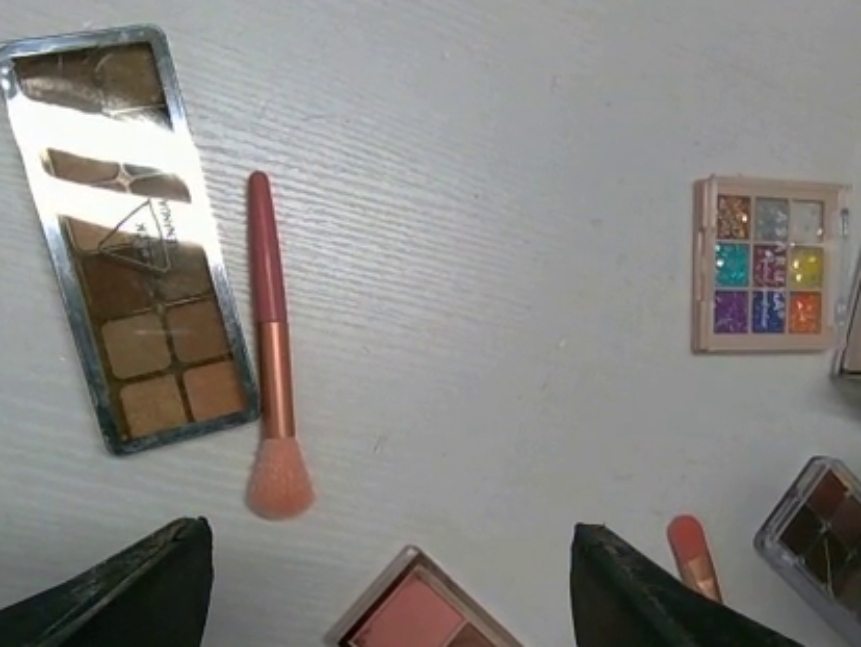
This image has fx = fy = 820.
Question: Suppose the arm on whichever side of the frame is closer handles the multicoloured palette seen at 768,236. Is that the right-side arm?
Answer: yes

Question: If something were placed exactly halfway between the multicoloured palette seen at 768,236 and the brown palette seen at 92,96, would it appear to the left of the multicoloured palette seen at 768,236?
Answer: yes

Question: If only the left half of the picture were kept, would the brown palette seen at 92,96 be cropped out?
Answer: no

Question: Using screen coordinates where y increases downward, is the dy needed to move a cursor from the multicoloured palette seen at 768,236 to the brown palette seen at 92,96 positive or negative?
Answer: negative

